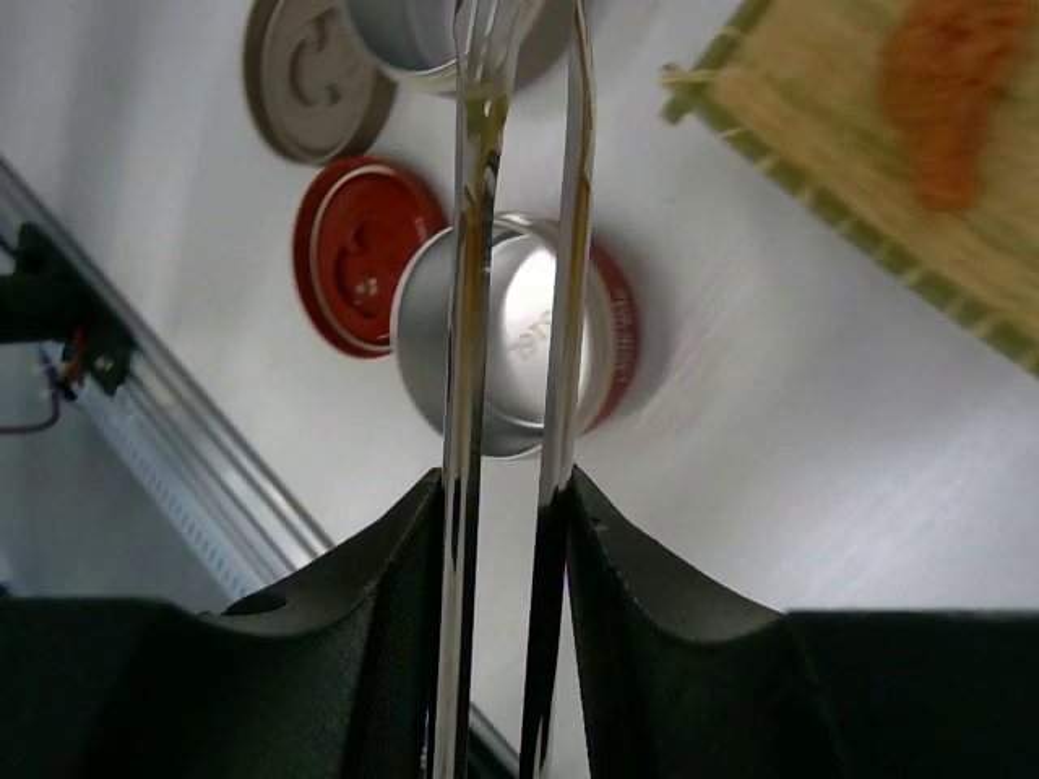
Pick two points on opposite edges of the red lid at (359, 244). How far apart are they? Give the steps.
True span ≈ 11.6 cm
Edges: (320, 333), (395, 165)
Span in pixels = √((395 - 320)² + (333 - 165)²) = 184 px
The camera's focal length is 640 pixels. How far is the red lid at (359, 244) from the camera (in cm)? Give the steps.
Distance from the camera = focal length · true span / span in pixels = 640 · 11.6 / 184 = 40.3 cm
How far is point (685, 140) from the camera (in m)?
0.278
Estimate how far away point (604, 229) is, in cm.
30.6
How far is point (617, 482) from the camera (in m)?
0.325
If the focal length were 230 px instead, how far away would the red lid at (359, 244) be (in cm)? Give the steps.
Distance from the camera = focal length · true span / span in pixels = 230 · 11.6 / 184 = 14.5 cm
